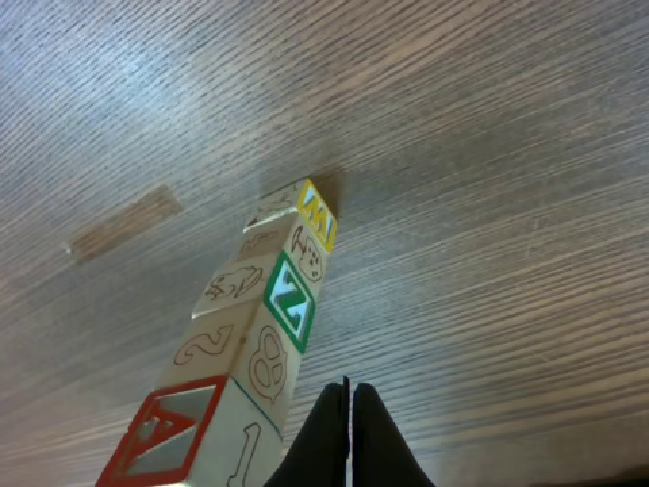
Estimate how far from the lens the surface at (125, 98) is. Answer in millimetres. Reply in plain English.
Seen from the camera, the surface at (125, 98) lies at a depth of 211 millimeters.
Which one's nearer, the surface at (38, 421) or the surface at (377, 424)? Reply in plain English.
Comparing the surface at (38, 421) with the surface at (377, 424), the nearer to the camera is the surface at (377, 424).
Tell me the distance from the viewpoint to the surface at (272, 190). Answer in millimetres. Reply in plain English.
The distance between the camera and the surface at (272, 190) comes out to 226 millimeters.
Estimate the camera's range to the surface at (399, 405). Answer in millimetres. Reply in plain English.
As far as I can tell, the surface at (399, 405) is 309 millimeters from the camera.
Order the surface at (427, 75) and the surface at (171, 254) by distance to the camera: which is closest? Reply in plain English.
When the surface at (427, 75) and the surface at (171, 254) are compared by distance to the camera, the closer is the surface at (427, 75).
I want to know how far the surface at (377, 424) is from the surface at (171, 254). Answer in millimetres. Reply in plain English.
Going straight from the surface at (377, 424) to the surface at (171, 254) covers 216 millimeters.
What's the straight distance from the surface at (399, 405) over to the surface at (38, 421)? Answer in millimetres. Reply in plain English.
As the crow flies, the surface at (399, 405) to the surface at (38, 421) is 326 millimeters.
